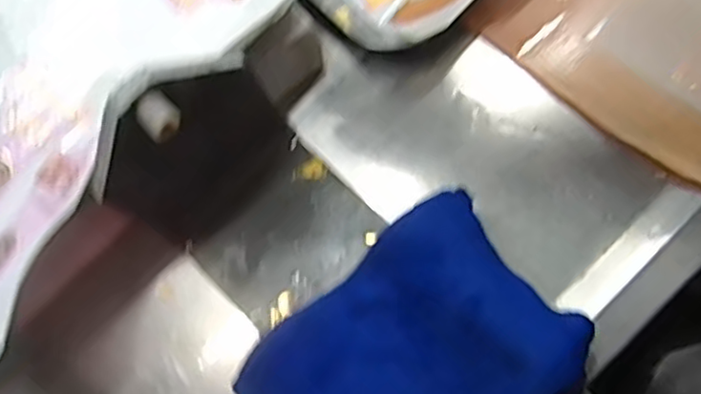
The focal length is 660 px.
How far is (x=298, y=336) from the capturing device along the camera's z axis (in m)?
0.348

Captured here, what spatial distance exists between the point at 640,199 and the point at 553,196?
0.165 feet

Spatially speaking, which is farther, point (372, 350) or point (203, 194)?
point (203, 194)

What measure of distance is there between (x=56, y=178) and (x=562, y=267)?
0.288 metres

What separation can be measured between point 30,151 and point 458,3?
0.881 ft

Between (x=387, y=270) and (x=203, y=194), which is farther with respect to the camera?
(x=203, y=194)

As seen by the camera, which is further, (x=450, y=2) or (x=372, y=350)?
(x=450, y=2)

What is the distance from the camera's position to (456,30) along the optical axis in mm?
433

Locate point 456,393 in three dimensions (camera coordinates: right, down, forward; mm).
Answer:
(54, 100, 329)

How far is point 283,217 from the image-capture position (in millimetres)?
399

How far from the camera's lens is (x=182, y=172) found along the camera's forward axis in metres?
0.387

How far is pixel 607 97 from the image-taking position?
39.9 centimetres

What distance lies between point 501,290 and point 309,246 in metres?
0.119

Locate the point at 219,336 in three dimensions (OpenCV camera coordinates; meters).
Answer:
(-0.078, 0.085, 0.404)

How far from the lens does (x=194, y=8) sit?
397 millimetres

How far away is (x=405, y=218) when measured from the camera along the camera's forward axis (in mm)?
354

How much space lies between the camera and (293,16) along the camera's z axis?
1.314ft

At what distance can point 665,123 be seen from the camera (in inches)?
15.30

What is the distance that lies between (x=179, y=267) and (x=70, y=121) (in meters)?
0.109

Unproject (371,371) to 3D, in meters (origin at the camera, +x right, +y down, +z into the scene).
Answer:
(0.012, 0.090, 0.335)

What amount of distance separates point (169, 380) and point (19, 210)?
127mm
